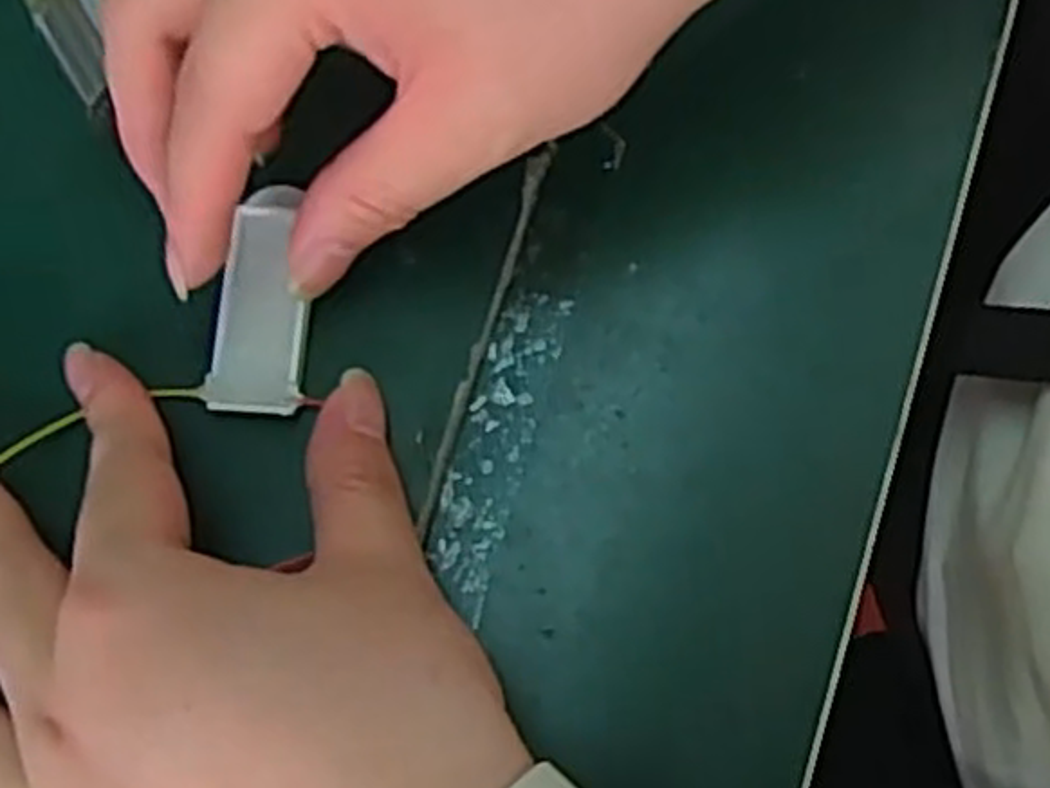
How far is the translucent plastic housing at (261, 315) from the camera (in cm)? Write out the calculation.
Endpoints: (270, 185), (252, 414)
True size ≈ 5.4 cm
Size in pixels = √((270 - 252)² + (414 - 185)²) = 230 px
Focal length ≈ 1230 px
Depth = focal length × true size / size in pixels = 1230 × 5.4 / 230 = 28.9 cm
